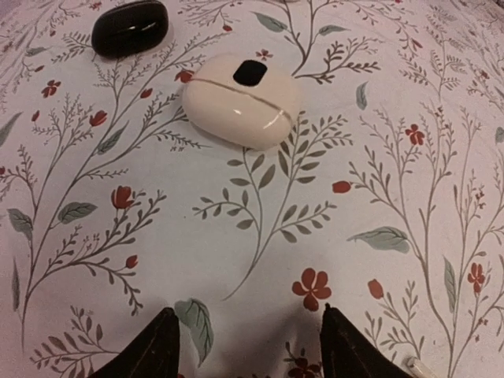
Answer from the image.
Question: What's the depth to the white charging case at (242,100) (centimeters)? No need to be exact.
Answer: 11 centimeters

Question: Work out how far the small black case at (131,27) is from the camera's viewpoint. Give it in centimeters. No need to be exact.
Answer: 14 centimeters

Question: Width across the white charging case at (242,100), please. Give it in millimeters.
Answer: 51 millimeters

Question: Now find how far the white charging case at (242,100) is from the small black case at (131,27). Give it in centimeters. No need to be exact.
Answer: 10 centimeters

